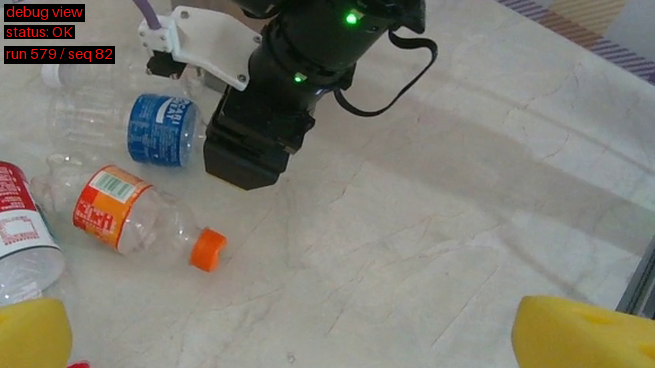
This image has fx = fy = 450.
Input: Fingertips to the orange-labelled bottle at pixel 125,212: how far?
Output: roughly 26.3 cm
